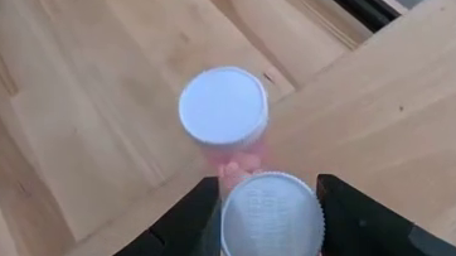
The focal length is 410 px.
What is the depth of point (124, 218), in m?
0.170
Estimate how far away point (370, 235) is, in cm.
7.1
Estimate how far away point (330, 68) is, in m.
0.194
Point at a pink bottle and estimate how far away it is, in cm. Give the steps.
Position in the image: (223, 114)
Opposite edges: (197, 142), (266, 99)
Apparent size = sqrt((266 - 197)**2 + (142 - 99)**2) = 81 px
Physical size ~ 2.3 cm
Depth = focal length * physical size / apparent size = 410 * 2.3 / 81 = 11.6 cm
